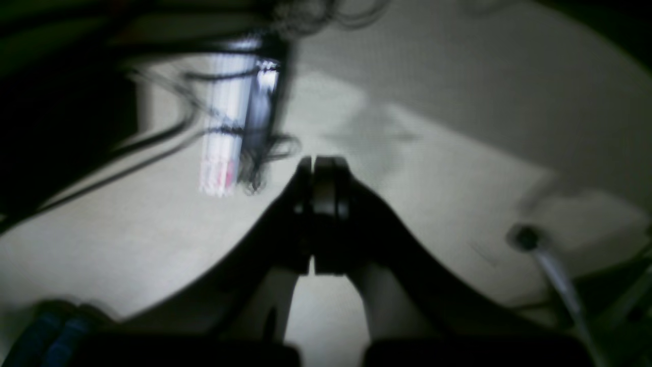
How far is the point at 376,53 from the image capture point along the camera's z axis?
0.184 m

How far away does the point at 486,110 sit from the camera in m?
0.199

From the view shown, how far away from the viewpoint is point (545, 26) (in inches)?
6.78

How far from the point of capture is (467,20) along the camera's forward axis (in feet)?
0.564

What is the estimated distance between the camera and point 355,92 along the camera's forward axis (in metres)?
0.198

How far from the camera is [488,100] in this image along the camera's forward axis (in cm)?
19.5

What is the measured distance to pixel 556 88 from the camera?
18.9 cm

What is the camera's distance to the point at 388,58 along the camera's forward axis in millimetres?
185

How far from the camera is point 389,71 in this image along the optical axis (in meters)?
0.189
